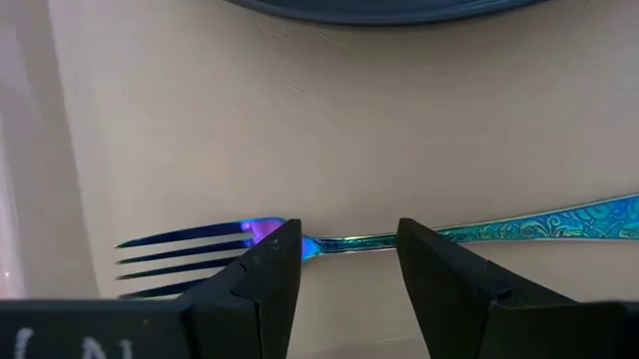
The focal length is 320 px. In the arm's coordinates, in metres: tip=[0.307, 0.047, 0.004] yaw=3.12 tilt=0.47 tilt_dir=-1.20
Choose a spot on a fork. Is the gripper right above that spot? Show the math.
Fork: at (604, 219)
Going straight down, the gripper lands at: (355, 235)
Gap right in the image ≈ 0.084 m
Gap up in the image ≈ 0.006 m
Image right, in the arm's axes = (cos(yaw), sin(yaw)) = (cos(3.12), sin(3.12)) = (-1.000, 0.022)
Image up, in the arm's axes = (-sin(yaw), cos(yaw)) = (-0.022, -1.000)
Move = gap right × image right + gap up × image up = 0.084 × (-1.000, 0.022) + 0.006 × (-0.022, -1.000) = (-0.084, -0.004) m
Target = tip + move = (0.307, 0.047) + (-0.084, -0.004) = (0.223, 0.043) m
Distance to move = √((-0.084)² + (-0.004)²) = 0.084 m
Lined up (within 0.02 m)? 0.084 ≥ 0.02, so no
